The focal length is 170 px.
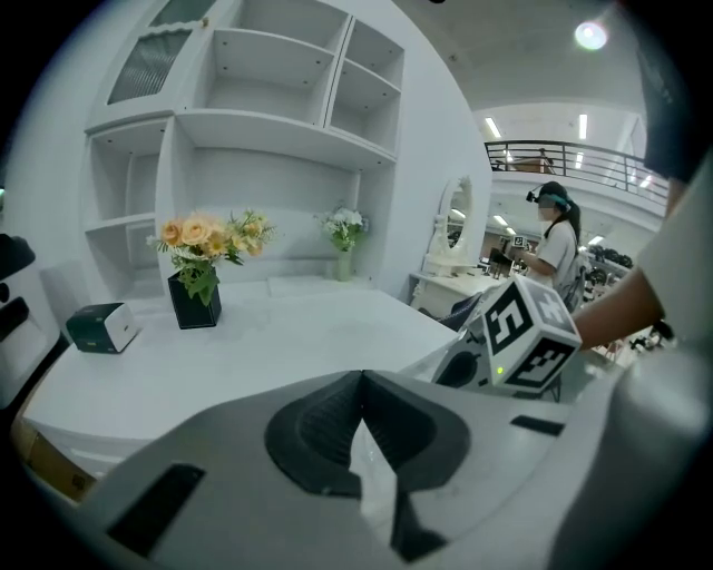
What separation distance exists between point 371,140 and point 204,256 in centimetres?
78.2

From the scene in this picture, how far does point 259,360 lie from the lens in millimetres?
256

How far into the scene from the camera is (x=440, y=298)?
103.3 cm

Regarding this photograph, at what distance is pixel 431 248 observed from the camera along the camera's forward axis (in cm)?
120.3

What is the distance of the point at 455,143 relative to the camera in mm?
1010

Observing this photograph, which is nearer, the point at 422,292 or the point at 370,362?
the point at 370,362

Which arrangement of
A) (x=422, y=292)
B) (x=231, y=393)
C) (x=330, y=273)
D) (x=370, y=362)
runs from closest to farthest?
(x=231, y=393) < (x=370, y=362) < (x=330, y=273) < (x=422, y=292)

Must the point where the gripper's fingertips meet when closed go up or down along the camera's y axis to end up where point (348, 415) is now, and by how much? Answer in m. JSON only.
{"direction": "down", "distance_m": 0.022}

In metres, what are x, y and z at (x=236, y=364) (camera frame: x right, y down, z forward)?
(-0.206, 0.134, 0.233)

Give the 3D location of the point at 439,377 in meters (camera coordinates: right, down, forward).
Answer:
(0.120, 0.136, 0.216)

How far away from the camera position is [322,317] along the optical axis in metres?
0.431

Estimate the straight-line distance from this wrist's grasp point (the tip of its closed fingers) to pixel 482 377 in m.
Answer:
0.144

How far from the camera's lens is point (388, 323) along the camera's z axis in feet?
1.464

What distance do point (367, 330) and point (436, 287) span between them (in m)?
0.823

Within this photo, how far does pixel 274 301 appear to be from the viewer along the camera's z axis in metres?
0.482

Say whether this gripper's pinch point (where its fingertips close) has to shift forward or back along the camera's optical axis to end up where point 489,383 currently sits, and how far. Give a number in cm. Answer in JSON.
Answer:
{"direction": "forward", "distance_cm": 2.6}

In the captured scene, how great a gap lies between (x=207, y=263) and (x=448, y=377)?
16.71 inches

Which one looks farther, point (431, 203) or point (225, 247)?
point (431, 203)

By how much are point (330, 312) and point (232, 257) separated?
0.921 ft

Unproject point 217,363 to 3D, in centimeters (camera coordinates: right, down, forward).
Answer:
(-24.1, 13.4, 22.3)

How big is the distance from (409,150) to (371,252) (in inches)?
28.03

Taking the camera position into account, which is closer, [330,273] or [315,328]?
[315,328]

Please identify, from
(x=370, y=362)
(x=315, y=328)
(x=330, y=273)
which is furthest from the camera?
(x=330, y=273)

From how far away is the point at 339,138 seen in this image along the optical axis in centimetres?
41.1

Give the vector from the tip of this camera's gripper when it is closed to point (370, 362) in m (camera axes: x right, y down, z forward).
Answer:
(0.015, 0.088, 0.184)

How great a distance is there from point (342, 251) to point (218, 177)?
21.89 inches

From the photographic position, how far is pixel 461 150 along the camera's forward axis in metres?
1.087
